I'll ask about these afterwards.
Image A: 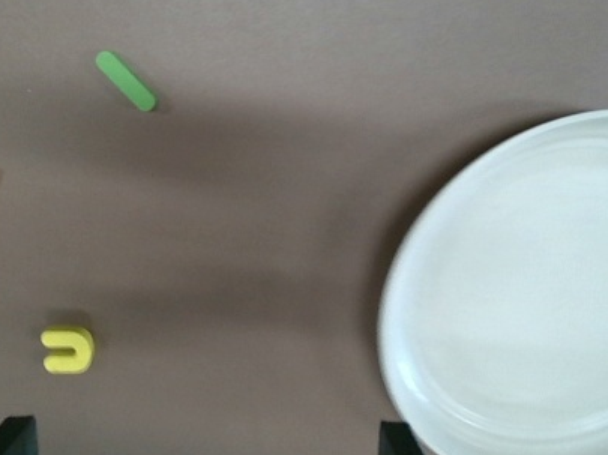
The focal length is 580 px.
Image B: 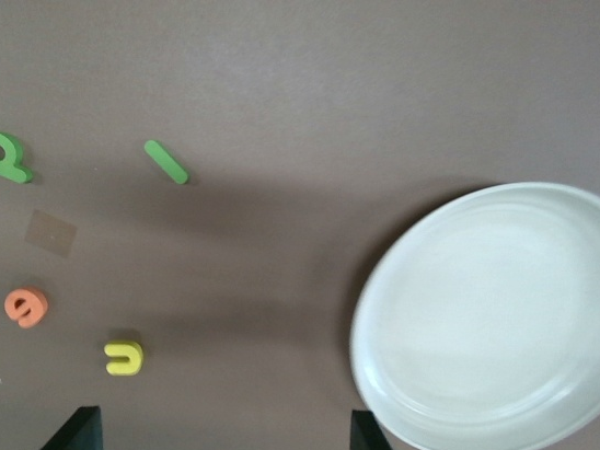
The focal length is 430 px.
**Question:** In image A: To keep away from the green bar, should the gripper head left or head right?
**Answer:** right

